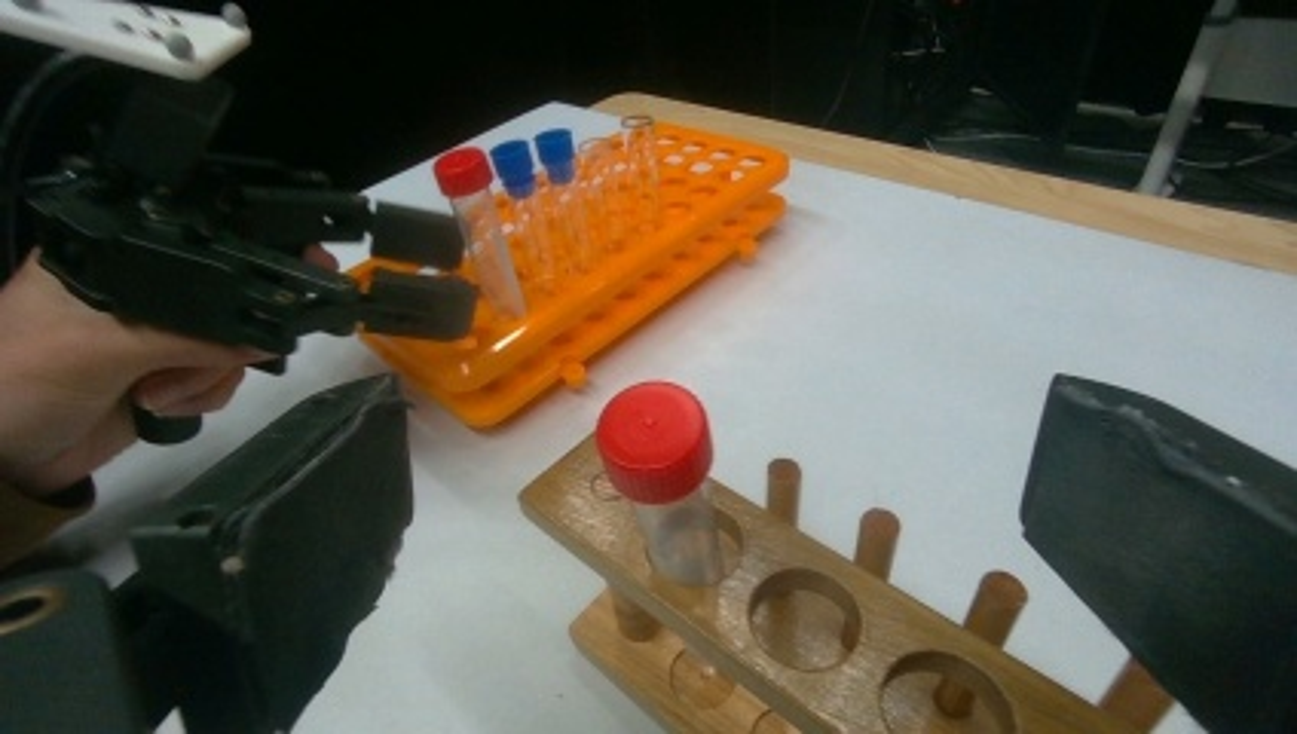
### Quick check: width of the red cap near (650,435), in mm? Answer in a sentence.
The red cap near (650,435) is roughly 20 mm across.

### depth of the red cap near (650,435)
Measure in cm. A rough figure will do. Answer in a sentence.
Looking through the camera, the red cap near (650,435) is about 12 cm away.

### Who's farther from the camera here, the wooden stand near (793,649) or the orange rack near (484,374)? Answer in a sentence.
Comparing the wooden stand near (793,649) with the orange rack near (484,374), the object at greater depth is the orange rack.

